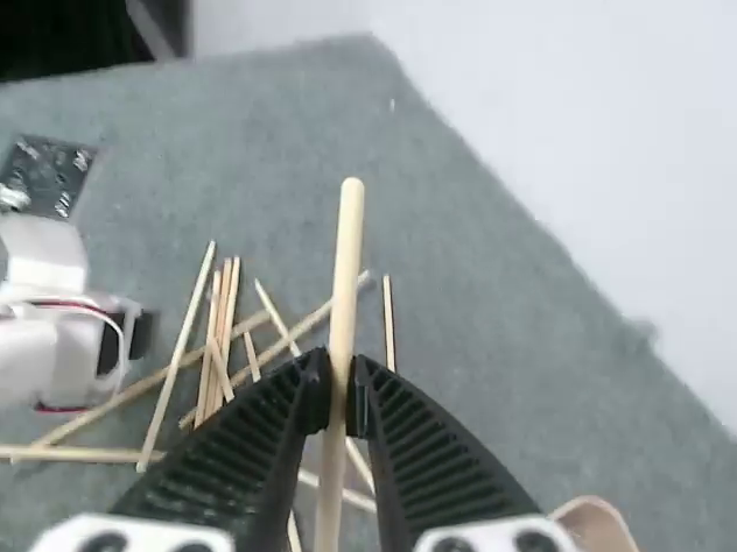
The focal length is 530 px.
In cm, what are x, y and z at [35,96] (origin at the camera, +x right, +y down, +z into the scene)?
(-33.5, -18.2, 52.9)

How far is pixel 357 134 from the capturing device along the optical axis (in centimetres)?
58.5

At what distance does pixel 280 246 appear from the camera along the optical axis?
1.558 feet

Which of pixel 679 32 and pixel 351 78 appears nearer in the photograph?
pixel 679 32

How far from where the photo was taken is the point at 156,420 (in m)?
0.37

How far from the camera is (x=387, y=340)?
1.430 ft

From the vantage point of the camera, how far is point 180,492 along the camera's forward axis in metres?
0.08

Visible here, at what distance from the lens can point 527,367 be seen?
1.465ft

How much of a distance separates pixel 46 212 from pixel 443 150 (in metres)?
0.40

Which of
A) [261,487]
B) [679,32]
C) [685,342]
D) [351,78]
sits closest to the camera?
[261,487]

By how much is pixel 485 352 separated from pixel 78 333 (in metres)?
0.32

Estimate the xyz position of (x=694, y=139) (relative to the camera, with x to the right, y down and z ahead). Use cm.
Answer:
(24.8, -10.4, 40.7)

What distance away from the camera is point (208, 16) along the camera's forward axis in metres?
0.98

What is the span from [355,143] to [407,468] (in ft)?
1.69

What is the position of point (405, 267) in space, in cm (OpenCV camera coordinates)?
(3.4, -0.8, 48.6)

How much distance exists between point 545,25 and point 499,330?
0.27 m

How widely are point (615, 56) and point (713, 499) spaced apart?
0.35 m

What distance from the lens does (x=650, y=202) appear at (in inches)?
17.89

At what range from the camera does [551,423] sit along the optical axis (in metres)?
0.42

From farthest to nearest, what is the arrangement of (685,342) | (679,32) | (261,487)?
(685,342)
(679,32)
(261,487)

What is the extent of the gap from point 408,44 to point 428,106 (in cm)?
7.3

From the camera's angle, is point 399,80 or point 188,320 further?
point 399,80

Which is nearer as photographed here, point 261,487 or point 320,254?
point 261,487
